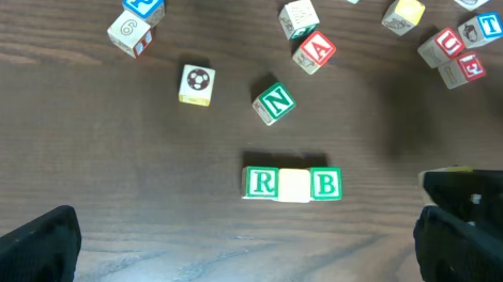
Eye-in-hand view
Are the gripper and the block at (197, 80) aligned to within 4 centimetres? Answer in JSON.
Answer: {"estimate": false}
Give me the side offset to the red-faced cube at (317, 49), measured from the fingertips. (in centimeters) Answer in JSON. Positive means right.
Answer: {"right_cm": 7.5}
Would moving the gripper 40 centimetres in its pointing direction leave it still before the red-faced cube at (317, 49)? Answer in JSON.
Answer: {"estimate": false}
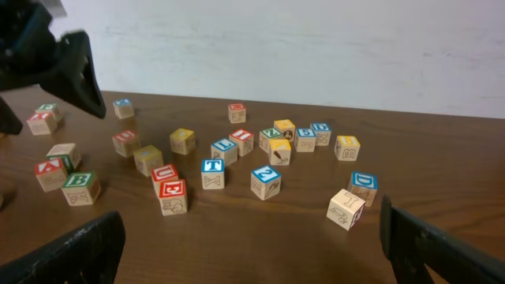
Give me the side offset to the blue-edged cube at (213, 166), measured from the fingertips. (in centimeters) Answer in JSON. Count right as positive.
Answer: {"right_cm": -5.1}
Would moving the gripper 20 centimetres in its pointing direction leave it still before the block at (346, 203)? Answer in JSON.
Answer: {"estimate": false}
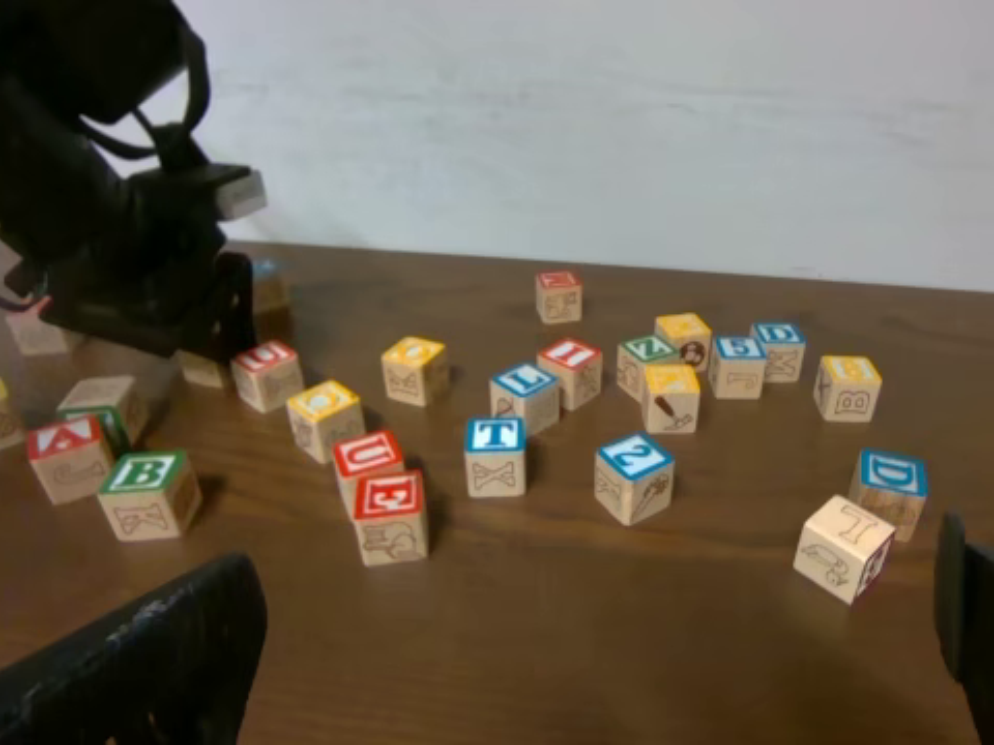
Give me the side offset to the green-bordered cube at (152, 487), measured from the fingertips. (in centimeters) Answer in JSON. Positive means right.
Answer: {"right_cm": -20.6}
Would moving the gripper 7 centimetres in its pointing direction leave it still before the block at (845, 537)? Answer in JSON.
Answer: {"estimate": true}
